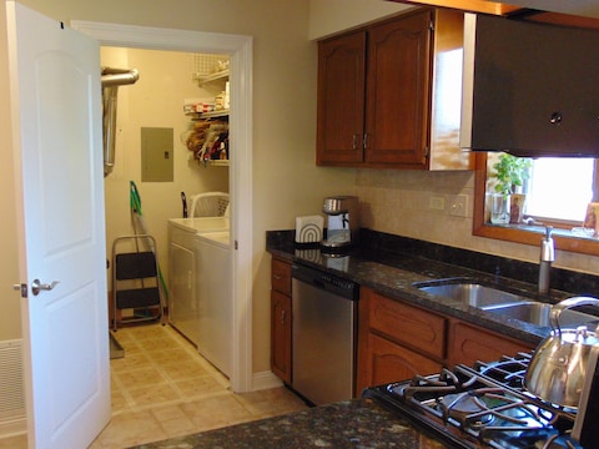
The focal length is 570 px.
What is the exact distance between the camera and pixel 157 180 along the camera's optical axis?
5008mm

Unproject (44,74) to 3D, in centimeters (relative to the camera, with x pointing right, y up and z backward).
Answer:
(-108, 64, -236)

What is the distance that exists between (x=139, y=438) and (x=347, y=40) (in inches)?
95.6

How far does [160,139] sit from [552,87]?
4467 millimetres

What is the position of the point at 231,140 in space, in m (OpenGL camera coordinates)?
(-0.40, 0.50, -3.36)

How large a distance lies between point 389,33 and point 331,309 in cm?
143

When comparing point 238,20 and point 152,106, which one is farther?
point 152,106

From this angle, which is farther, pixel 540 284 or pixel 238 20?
pixel 238 20

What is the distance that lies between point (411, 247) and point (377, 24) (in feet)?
4.00

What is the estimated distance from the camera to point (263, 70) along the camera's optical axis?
3364 millimetres

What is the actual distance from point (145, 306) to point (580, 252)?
350 centimetres

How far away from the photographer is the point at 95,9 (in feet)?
9.38

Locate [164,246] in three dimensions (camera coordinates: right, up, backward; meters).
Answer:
(-1.23, -0.20, -5.12)

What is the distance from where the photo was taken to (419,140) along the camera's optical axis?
276 cm

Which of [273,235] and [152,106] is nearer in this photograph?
[273,235]

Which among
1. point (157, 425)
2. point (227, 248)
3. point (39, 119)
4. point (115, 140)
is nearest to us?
point (39, 119)

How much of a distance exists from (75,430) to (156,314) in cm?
237

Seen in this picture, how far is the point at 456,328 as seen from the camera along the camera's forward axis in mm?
2204

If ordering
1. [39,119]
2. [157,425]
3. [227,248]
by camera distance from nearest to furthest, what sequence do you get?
[39,119] < [157,425] < [227,248]

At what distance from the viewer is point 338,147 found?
132 inches

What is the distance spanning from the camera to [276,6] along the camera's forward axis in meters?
3.37

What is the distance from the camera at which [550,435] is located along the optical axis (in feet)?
3.53

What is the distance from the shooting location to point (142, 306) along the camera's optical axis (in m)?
4.80
